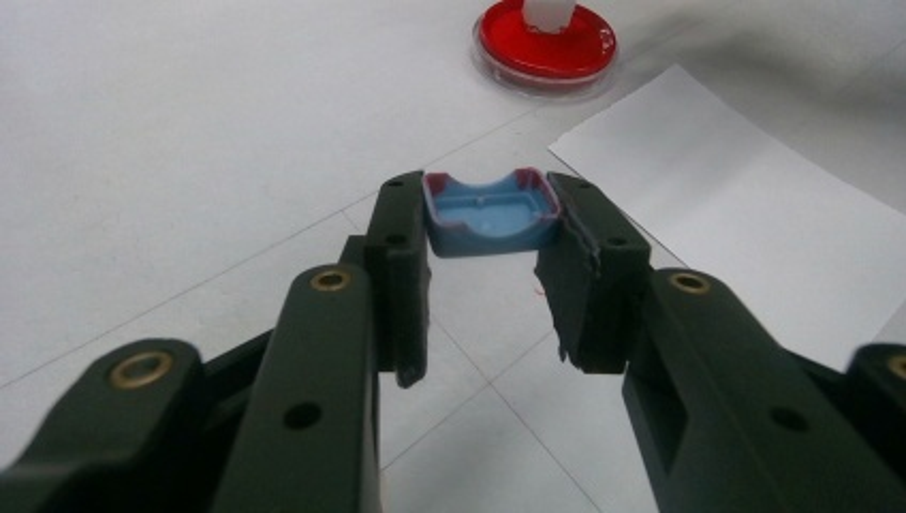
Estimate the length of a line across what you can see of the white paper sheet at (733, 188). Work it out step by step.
Real size ≈ 14.9 cm
Edge pixels: (625, 98), (888, 317)
Apparent size = sqrt((888 - 625)^2 + (317 - 98)^2) = 342 px
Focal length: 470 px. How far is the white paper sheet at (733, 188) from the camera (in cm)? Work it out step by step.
Distance from the camera = focal length * real size / apparent size = 470 * 14.9 / 342 = 20.5 cm
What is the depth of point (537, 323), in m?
0.169
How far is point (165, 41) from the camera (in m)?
0.249
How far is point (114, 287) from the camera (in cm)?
16.5
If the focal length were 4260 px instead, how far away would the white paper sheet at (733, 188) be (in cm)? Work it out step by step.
Distance from the camera = focal length * real size / apparent size = 4260 * 14.9 / 342 = 185.6 cm
